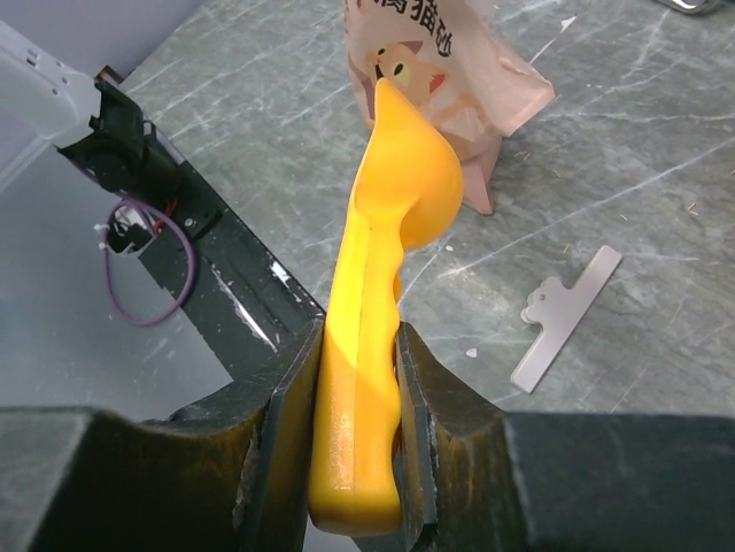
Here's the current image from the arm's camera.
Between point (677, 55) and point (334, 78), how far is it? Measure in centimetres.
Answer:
38 centimetres.
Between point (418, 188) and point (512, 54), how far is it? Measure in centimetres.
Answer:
20 centimetres.
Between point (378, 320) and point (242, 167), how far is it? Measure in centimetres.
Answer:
49 centimetres.
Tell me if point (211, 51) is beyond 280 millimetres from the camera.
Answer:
Yes.
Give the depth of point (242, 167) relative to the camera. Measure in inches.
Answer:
23 inches.
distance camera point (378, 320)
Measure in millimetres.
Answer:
133 millimetres.
